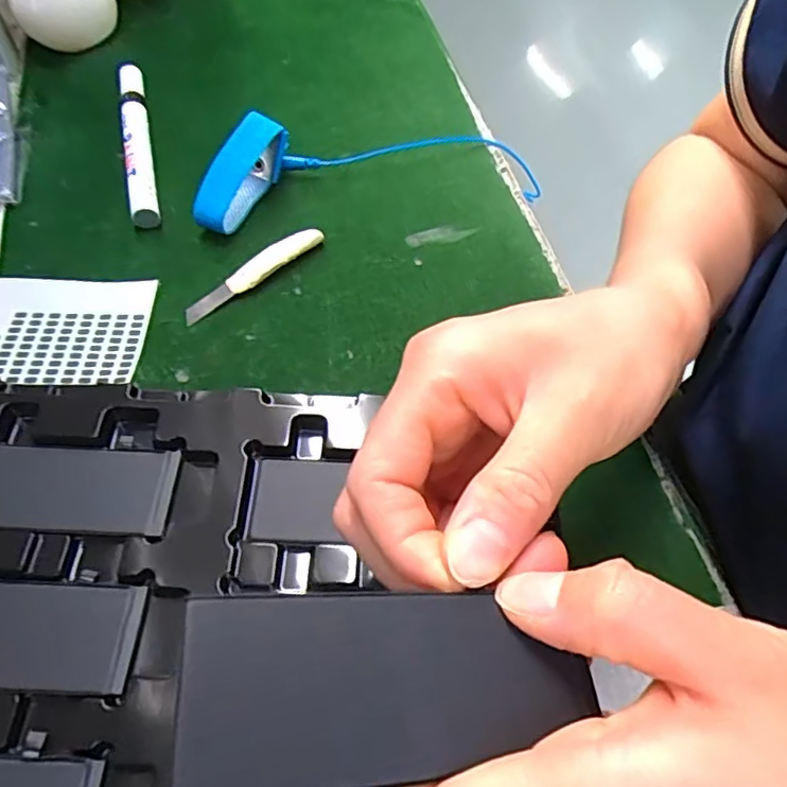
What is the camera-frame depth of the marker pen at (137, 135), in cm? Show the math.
Edge pixels: (125, 63), (146, 229)
Real size parallel to the image plane: about 10.2 cm
Size in pixels = sqrt((146 - 125)^2 + (229 - 63)^2) = 167 px
Focal length: about 620 px
Depth = focal length * real size / size in pixels = 620 * 10.2 / 167 = 37.9 cm
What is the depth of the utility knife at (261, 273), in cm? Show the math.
Edge pixels: (185, 318), (317, 229)
Real size parallel to the image plane: about 8.5 cm
Size in pixels = sqrt((317 - 185)^2 + (318 - 229)^2) = 159 px
Depth = focal length * real size / size in pixels = 620 * 8.5 / 159 = 33.1 cm
